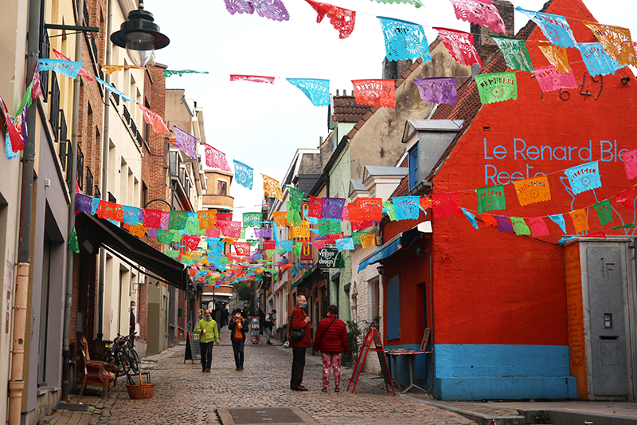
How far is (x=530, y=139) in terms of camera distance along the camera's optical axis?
14.5 metres

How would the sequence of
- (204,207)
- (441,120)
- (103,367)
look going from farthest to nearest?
1. (204,207)
2. (441,120)
3. (103,367)

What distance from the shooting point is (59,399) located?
1134 cm

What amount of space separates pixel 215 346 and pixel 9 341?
2892 centimetres

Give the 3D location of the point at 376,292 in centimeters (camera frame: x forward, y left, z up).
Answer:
(2025, -166, -229)

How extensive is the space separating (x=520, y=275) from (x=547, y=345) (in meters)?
1.44

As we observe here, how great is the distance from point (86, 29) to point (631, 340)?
10.7 m

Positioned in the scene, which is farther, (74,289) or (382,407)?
(74,289)

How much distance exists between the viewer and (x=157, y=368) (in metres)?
20.9

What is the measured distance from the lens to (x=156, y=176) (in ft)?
98.9

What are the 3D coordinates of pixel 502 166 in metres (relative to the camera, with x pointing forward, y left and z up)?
(14.34, -3.74, 0.94)

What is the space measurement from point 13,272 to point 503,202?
30.0ft

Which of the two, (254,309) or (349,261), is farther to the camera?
(254,309)

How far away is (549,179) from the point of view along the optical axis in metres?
14.2

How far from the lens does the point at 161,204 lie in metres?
30.4

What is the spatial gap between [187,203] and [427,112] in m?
23.7

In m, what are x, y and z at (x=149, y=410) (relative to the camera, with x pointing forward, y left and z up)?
(11.11, 2.67, -3.12)

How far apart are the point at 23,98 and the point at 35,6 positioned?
1441mm

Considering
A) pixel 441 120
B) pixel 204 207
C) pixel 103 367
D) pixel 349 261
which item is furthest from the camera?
pixel 204 207

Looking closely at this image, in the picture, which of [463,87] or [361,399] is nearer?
[361,399]

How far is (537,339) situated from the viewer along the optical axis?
13.7m

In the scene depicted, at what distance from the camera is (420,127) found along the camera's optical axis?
605 inches

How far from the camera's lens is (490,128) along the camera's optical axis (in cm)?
1438
